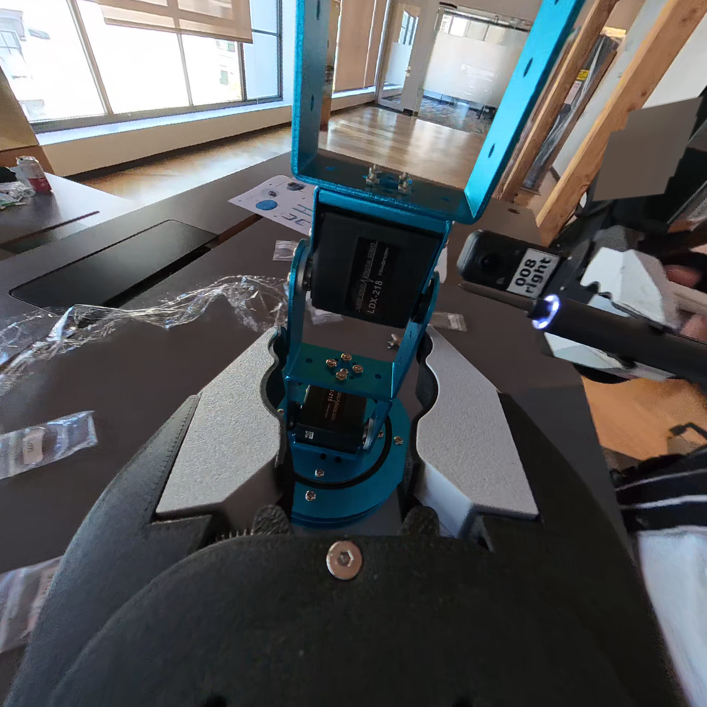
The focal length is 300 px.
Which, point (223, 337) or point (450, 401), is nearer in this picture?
point (450, 401)

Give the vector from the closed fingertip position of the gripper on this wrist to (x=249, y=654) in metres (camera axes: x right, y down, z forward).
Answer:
(-0.014, 0.056, -0.112)

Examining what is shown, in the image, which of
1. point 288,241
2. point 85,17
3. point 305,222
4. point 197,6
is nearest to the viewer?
point 288,241

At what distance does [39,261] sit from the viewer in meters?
0.385

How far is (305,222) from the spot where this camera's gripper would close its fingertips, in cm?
50.7

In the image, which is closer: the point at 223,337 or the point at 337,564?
the point at 337,564

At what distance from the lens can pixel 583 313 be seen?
4.87 inches

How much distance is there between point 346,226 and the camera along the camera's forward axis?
3.80 inches

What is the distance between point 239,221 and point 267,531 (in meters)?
0.598

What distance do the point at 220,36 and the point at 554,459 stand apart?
5874 millimetres

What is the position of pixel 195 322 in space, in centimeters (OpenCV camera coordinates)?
(-18.9, -3.7, 35.5)

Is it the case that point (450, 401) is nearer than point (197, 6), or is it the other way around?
point (450, 401)

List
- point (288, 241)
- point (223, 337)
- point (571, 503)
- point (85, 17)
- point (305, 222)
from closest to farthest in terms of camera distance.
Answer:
1. point (571, 503)
2. point (223, 337)
3. point (288, 241)
4. point (305, 222)
5. point (85, 17)

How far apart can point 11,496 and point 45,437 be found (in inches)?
1.79

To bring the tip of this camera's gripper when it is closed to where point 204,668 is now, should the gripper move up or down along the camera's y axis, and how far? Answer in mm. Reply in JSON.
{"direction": "down", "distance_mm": 56}

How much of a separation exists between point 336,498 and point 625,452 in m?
2.213

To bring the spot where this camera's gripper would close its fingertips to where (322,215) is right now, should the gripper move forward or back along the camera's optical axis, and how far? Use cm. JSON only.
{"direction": "back", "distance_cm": 5.5}

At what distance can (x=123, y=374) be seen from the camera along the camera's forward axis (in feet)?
0.958

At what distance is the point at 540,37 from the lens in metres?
0.069

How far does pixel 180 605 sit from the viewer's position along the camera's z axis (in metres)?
0.045

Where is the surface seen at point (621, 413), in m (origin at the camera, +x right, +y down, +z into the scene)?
(1.718, 0.384, 1.902)

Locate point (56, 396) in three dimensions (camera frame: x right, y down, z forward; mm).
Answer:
(-266, 38, 265)

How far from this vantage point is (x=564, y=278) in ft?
0.781

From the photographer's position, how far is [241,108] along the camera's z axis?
179.87 inches

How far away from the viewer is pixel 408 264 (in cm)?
10.2

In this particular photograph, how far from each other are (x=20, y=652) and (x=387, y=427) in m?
0.243

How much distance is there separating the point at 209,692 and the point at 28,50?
429.1 centimetres
